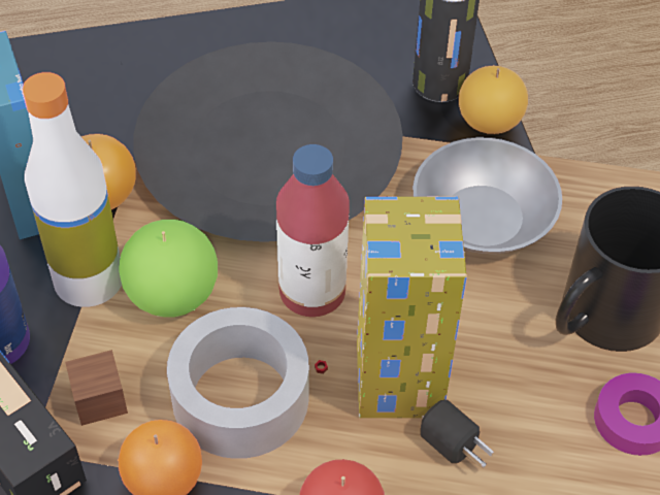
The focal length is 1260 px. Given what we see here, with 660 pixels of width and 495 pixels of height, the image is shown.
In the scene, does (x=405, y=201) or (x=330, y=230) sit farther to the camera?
(x=330, y=230)

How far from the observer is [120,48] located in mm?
1247

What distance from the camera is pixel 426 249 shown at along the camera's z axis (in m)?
0.86

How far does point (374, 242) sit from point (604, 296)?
8.92 inches

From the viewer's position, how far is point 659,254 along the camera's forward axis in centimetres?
104.2

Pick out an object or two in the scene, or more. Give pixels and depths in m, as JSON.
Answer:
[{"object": "bottle", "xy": [69, 199], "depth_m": 0.947}, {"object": "block", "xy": [96, 387], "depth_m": 0.966}, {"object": "mug", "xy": [618, 290], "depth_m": 0.975}, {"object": "plug", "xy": [452, 433], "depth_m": 0.948}]

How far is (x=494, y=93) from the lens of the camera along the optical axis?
113.9 cm

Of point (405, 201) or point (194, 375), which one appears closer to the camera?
point (405, 201)

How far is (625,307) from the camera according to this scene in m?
0.99

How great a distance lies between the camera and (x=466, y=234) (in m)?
1.10

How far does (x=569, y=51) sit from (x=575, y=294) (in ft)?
4.21

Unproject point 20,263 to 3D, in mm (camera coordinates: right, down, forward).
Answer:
(-269, 14, 1084)

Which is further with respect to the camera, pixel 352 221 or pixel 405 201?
pixel 352 221

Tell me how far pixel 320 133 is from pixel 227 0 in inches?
44.54

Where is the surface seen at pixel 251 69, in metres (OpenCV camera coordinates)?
(-0.076, -0.172, 1.215)

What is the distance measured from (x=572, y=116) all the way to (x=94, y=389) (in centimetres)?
129.8

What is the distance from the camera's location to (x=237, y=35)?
126.1 cm

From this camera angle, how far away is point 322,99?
1.20 m
